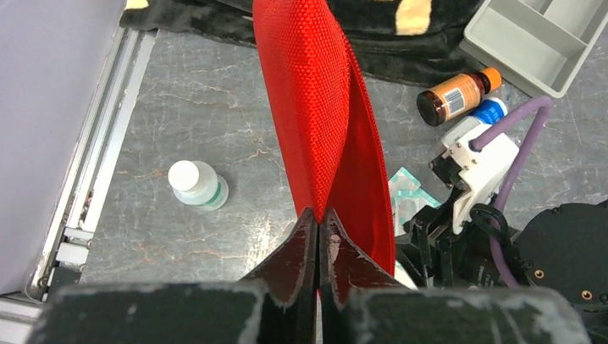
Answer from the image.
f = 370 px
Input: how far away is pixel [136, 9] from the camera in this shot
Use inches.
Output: Approximately 19.5 inches
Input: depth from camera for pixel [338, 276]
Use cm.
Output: Approximately 8.0 centimetres
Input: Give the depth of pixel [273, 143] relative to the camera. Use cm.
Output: Approximately 45.3 centimetres
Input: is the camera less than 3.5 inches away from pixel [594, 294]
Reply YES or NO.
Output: NO
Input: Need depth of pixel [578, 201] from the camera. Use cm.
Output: Approximately 43.4 centimetres
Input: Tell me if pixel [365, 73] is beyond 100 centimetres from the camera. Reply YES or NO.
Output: NO
